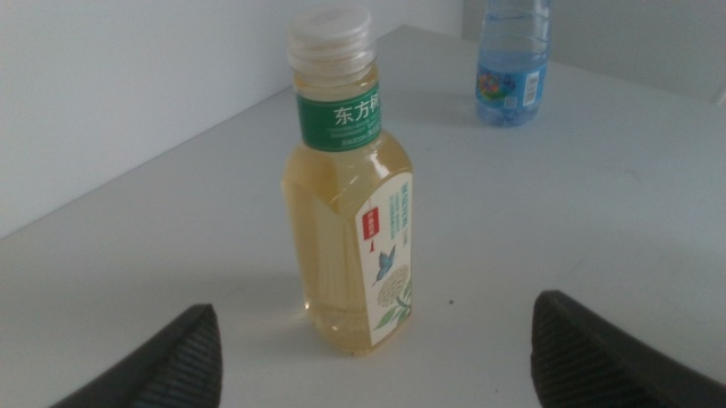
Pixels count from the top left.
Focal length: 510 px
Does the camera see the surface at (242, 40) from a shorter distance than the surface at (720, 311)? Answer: No
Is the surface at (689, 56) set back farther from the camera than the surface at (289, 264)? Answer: Yes
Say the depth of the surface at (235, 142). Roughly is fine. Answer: 54 cm.
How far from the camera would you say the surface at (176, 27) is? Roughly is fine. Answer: It's about 49 cm away.
